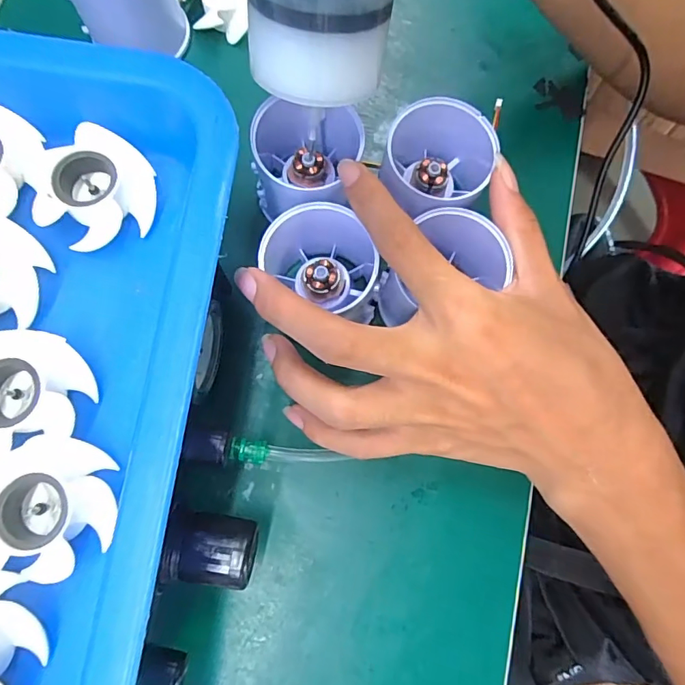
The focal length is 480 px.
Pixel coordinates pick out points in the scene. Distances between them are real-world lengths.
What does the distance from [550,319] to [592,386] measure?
1.19 inches

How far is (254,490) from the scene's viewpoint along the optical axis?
0.764 ft

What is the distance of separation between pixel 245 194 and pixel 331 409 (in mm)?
137

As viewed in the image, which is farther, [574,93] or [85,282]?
[574,93]

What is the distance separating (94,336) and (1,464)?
0.052 meters

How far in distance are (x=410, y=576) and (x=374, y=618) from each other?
0.97 inches

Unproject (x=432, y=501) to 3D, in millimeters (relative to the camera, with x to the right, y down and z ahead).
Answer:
(44, 78, 236)

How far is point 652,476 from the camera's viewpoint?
0.633 ft

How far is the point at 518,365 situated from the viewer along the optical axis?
183mm

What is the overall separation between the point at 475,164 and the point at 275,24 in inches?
5.04

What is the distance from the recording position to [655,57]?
24.5 cm

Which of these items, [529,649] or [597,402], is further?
[529,649]

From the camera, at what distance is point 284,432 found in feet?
0.794

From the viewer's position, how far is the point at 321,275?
8.67 inches

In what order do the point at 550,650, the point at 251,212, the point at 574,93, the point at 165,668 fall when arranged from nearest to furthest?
1. the point at 165,668
2. the point at 251,212
3. the point at 574,93
4. the point at 550,650

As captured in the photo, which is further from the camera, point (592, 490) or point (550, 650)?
point (550, 650)

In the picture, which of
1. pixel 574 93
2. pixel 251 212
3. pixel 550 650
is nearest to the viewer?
pixel 251 212

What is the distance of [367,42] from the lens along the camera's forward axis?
0.172m

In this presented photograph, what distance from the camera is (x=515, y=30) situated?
292 mm

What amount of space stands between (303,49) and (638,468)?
0.203 m

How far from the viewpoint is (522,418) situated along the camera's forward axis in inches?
7.53

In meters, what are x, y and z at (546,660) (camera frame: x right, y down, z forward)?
(0.148, 0.231, 0.349)

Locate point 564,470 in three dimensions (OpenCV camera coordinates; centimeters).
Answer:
(9.1, 5.2, 19.7)
